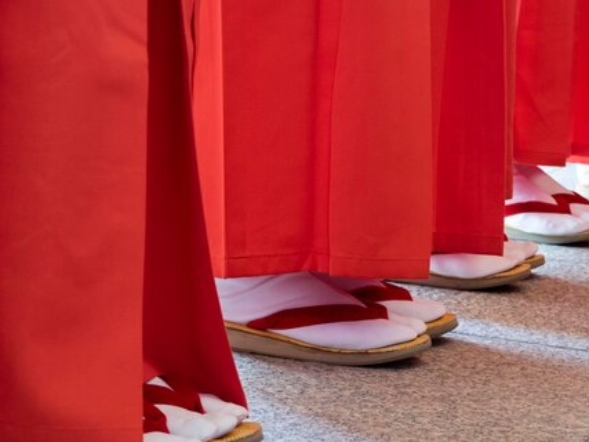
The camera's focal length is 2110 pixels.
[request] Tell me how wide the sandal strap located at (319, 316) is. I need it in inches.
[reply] 0.7 in
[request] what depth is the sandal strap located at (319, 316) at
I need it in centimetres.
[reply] 211.6 cm
